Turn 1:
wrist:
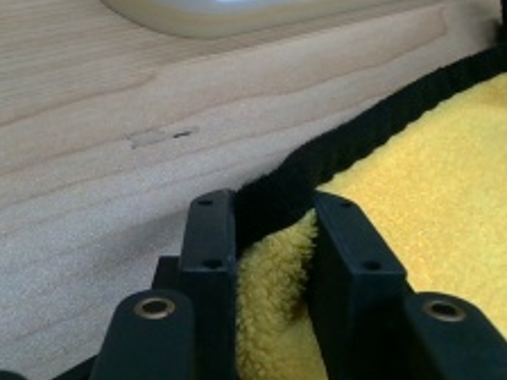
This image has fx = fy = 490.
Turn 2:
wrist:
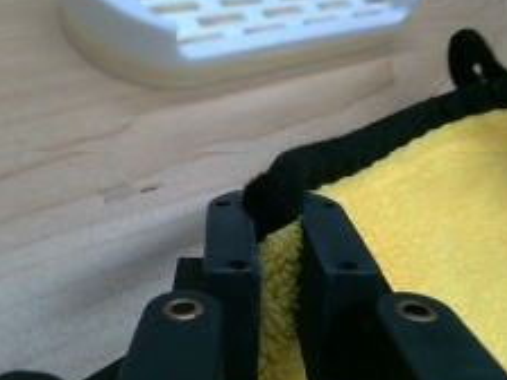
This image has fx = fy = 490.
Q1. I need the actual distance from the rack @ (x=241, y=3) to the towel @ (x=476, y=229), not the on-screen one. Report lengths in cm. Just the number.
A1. 11.9

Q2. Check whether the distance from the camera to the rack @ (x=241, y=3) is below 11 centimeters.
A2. Nope.

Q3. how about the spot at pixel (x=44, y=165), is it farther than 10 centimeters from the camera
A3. Yep.

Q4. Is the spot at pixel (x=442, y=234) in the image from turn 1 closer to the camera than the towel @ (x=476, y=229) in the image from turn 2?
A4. Yep.

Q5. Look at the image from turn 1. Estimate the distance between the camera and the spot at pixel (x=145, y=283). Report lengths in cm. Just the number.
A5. 10.6

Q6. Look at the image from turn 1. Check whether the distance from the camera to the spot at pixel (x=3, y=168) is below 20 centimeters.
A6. Yep.

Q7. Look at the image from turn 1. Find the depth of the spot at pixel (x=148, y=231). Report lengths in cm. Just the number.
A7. 11.3

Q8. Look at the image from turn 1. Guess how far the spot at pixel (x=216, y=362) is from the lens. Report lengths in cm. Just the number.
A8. 7.4

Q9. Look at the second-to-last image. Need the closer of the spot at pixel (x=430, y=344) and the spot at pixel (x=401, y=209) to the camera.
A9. spot at pixel (x=430, y=344)

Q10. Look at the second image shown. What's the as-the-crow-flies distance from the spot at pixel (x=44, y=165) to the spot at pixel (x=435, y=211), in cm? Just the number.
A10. 11.2

